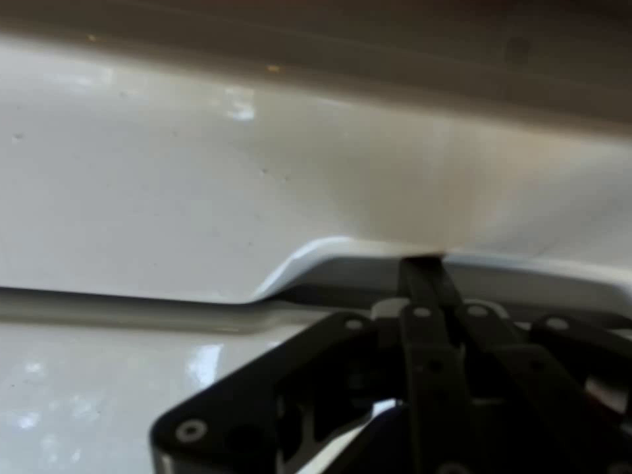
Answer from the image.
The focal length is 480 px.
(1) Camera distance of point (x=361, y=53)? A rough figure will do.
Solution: Roughly 13 cm from the viewpoint.
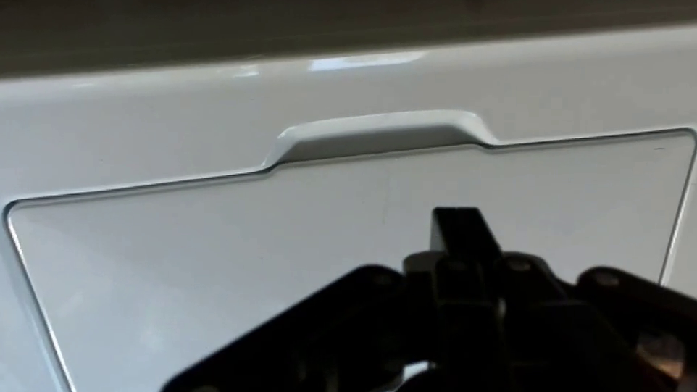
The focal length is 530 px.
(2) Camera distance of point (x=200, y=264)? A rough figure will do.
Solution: Roughly 39 cm from the viewpoint.
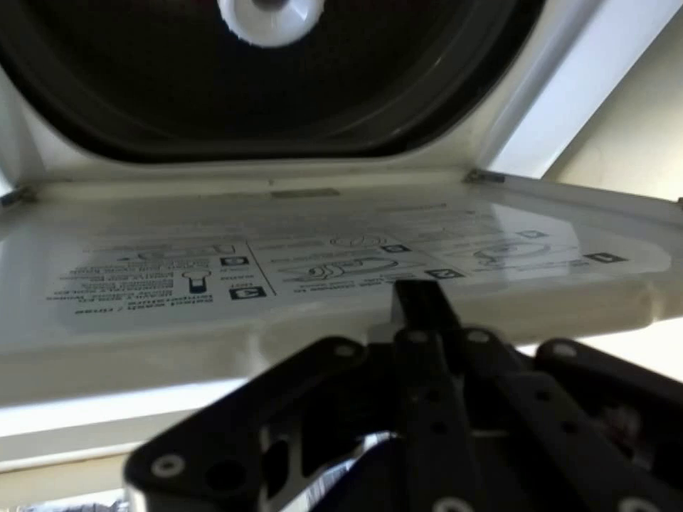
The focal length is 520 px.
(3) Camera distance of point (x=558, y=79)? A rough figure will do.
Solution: Roughly 51 cm from the viewpoint.
